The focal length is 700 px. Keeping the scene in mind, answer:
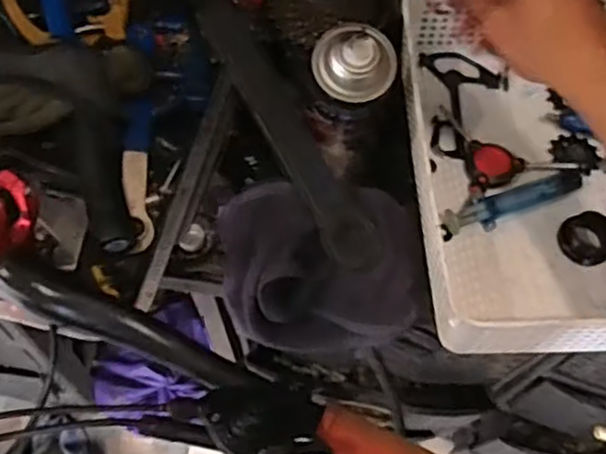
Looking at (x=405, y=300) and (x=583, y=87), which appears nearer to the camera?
(x=583, y=87)

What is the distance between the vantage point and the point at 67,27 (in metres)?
0.585

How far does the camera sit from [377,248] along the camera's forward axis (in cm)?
58.5

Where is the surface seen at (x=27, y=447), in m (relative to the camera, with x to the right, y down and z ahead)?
(-0.527, 0.417, 1.375)

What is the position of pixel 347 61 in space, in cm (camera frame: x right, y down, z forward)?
(3.2, -12.0, 49.4)

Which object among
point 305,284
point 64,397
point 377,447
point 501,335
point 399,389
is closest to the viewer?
point 377,447

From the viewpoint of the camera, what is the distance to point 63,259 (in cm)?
54.4

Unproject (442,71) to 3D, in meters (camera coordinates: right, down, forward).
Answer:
(0.138, -0.155, 0.683)

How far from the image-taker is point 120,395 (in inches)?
52.06

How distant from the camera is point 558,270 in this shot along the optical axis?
1.906 feet

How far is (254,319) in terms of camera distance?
569 mm

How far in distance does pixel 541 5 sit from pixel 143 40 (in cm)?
34.7

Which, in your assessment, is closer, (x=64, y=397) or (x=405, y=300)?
(x=405, y=300)

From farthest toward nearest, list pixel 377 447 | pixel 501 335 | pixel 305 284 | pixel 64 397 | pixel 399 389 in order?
1. pixel 64 397
2. pixel 399 389
3. pixel 305 284
4. pixel 501 335
5. pixel 377 447

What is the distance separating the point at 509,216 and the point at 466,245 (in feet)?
0.149

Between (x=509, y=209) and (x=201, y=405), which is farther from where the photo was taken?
(x=509, y=209)

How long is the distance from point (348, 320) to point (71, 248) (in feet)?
0.741

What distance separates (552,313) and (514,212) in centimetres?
8.9

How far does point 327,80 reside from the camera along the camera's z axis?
1.680 feet

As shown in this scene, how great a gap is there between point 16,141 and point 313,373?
18.69 inches

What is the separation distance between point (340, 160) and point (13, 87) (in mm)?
295

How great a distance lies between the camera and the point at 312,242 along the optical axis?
57.1 centimetres

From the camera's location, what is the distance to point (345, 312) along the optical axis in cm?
57.6
